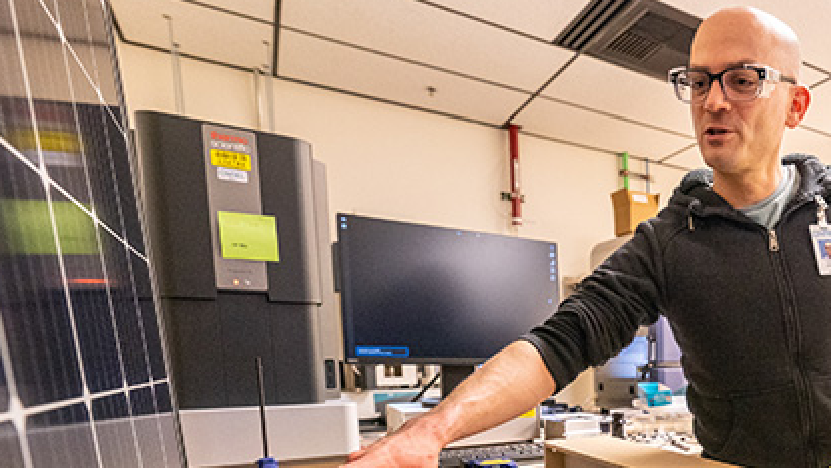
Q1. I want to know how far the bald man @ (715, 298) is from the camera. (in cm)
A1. 82.7 centimetres from the camera.

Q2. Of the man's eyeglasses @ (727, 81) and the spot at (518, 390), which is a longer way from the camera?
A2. The man's eyeglasses @ (727, 81) is deeper.

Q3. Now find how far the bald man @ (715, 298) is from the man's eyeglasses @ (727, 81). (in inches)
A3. Approximately 13.3 inches.

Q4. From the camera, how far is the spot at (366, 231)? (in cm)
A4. Estimated at 100.3 centimetres.

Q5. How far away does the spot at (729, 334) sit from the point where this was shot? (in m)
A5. 0.816 metres or so.

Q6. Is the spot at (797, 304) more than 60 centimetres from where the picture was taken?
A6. yes

